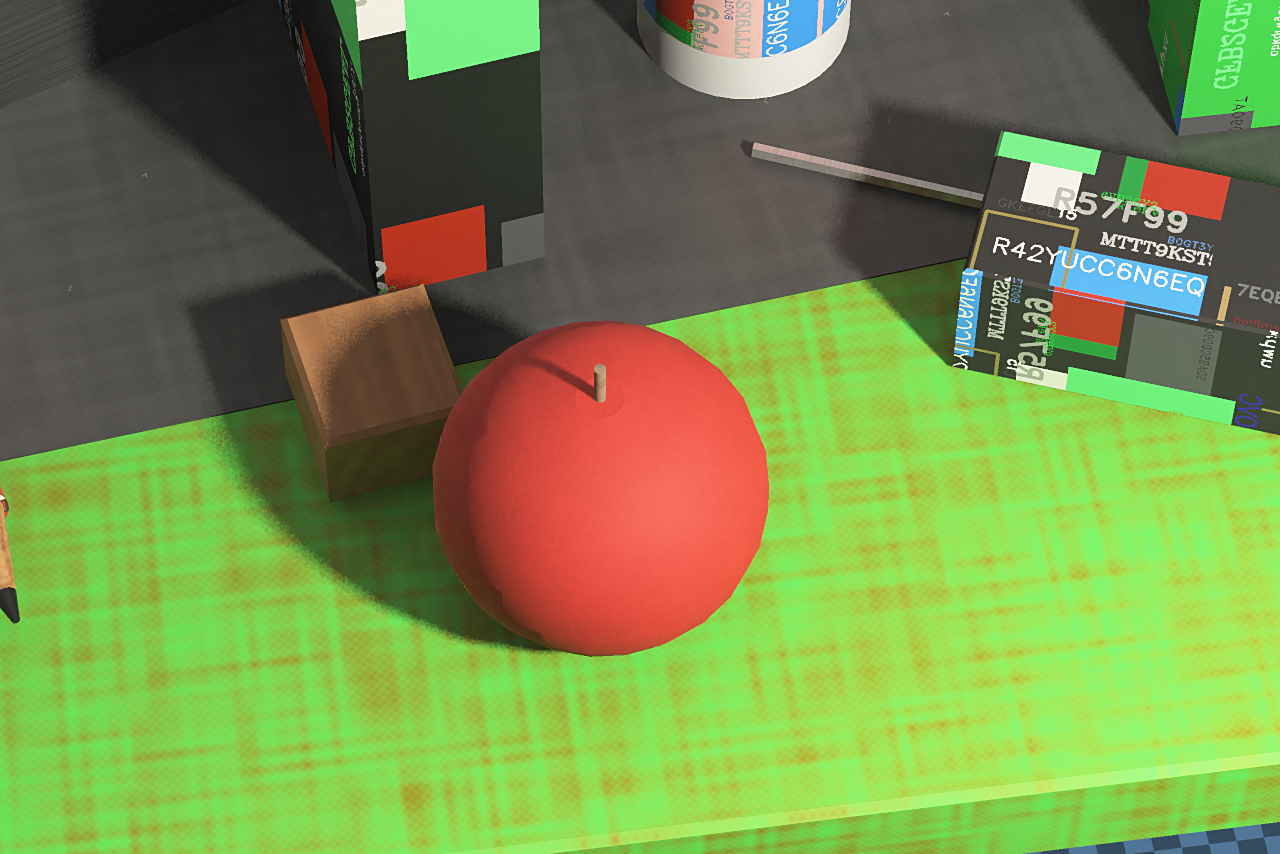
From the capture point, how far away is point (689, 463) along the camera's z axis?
2.921 ft

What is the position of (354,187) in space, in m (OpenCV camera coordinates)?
(-0.065, -0.055, 0.984)

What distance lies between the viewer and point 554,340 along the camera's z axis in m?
0.908

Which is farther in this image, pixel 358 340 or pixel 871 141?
pixel 871 141

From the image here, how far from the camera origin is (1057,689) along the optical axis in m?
0.930

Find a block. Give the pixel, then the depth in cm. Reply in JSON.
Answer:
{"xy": [371, 389], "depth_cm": 94.6}

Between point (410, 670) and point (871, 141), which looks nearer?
point (410, 670)

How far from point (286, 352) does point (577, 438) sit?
102mm

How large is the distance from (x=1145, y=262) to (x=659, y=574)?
14.0cm

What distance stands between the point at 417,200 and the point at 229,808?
5.79 inches

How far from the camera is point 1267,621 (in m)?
0.941

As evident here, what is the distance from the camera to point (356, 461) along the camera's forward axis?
3.104ft

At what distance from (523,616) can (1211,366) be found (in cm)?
16.9

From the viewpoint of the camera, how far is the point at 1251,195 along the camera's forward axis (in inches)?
37.86

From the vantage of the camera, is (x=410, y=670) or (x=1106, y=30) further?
(x=1106, y=30)

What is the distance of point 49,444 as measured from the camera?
966mm

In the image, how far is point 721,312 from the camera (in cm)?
98.9

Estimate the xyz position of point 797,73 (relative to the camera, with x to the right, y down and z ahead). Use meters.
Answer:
(0.037, -0.084, 1.022)
